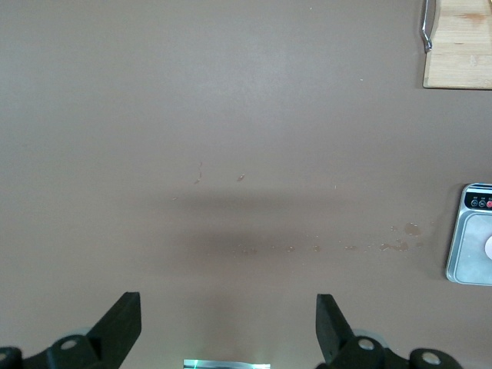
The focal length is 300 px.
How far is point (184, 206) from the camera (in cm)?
59.7
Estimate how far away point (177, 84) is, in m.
0.549
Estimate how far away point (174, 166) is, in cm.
58.1
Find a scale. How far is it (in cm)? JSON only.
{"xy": [470, 253], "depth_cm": 56.6}
